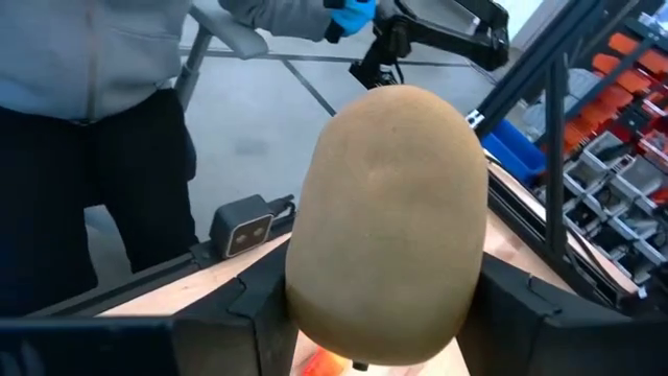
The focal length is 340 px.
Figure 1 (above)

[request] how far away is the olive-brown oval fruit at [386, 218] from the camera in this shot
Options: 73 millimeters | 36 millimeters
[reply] 73 millimeters
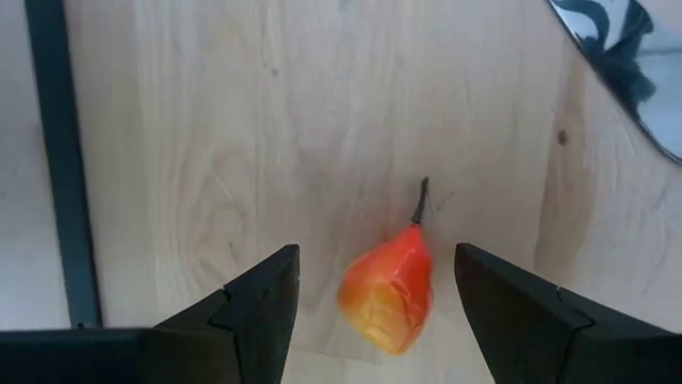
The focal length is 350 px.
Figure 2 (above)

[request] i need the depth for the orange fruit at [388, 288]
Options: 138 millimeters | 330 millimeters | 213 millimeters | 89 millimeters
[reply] 89 millimeters
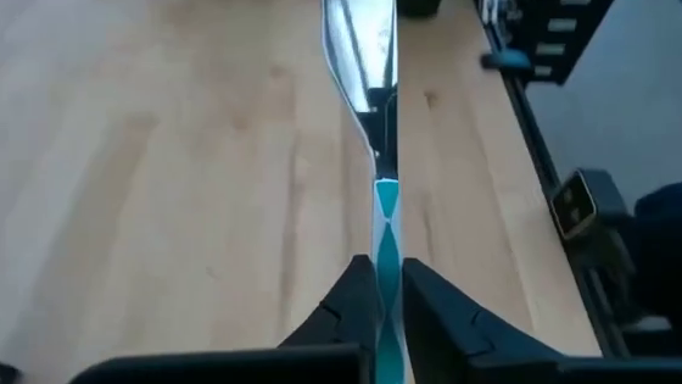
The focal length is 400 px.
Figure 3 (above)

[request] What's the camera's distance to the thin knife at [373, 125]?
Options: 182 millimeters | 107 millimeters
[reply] 107 millimeters
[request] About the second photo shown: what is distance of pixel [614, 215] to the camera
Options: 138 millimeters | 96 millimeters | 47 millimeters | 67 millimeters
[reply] 96 millimeters
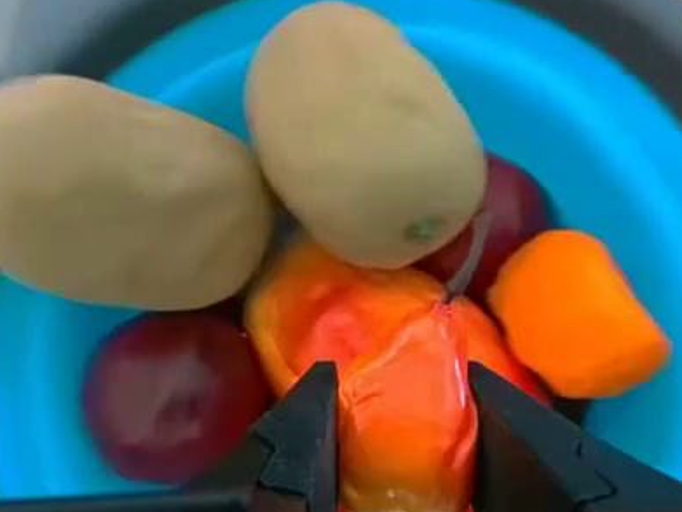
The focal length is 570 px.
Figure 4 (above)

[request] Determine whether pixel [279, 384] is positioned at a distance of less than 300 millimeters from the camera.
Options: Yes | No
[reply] Yes
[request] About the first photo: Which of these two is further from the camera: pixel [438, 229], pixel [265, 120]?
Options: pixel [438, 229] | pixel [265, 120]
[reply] pixel [265, 120]
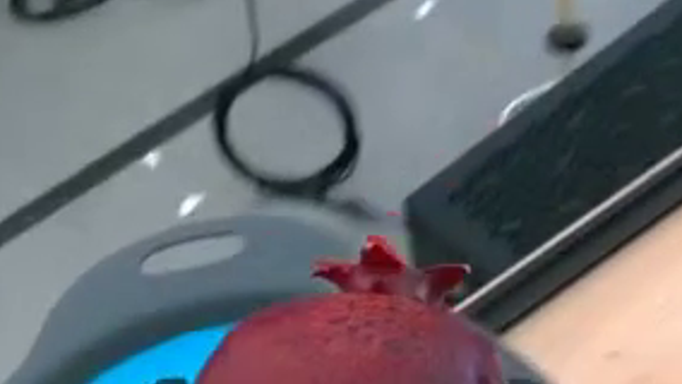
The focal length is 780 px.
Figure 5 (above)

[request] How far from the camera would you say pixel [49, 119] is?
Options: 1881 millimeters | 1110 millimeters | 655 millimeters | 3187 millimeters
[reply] 1881 millimeters
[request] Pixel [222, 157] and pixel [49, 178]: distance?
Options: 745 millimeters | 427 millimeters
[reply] 427 millimeters
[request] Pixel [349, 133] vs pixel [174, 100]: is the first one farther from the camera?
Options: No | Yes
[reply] No
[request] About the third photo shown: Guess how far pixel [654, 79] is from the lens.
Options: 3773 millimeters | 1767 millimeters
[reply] 1767 millimeters
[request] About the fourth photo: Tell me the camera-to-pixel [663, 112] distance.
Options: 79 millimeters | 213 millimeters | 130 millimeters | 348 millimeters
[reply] 130 millimeters
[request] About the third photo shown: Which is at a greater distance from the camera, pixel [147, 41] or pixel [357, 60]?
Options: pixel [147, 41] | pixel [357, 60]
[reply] pixel [147, 41]
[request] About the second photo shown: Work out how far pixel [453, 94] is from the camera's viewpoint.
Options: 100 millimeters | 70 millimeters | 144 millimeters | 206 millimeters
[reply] 100 millimeters
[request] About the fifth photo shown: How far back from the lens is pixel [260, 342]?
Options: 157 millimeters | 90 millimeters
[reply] 90 millimeters
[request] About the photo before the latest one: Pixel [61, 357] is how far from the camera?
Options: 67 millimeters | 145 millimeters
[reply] 145 millimeters
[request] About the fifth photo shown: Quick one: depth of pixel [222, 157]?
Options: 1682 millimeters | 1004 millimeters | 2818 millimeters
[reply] 1682 millimeters
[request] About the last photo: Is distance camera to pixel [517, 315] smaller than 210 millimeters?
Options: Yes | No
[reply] No
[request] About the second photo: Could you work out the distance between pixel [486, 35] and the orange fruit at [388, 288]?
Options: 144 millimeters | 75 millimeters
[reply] 75 millimeters
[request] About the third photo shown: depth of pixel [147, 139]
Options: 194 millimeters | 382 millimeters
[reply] 382 millimeters
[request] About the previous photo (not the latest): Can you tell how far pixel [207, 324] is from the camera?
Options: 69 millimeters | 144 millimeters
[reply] 144 millimeters
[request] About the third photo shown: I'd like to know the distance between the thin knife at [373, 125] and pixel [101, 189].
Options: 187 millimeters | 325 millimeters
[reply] 325 millimeters
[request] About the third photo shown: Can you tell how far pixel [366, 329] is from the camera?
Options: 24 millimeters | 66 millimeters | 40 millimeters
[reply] 66 millimeters
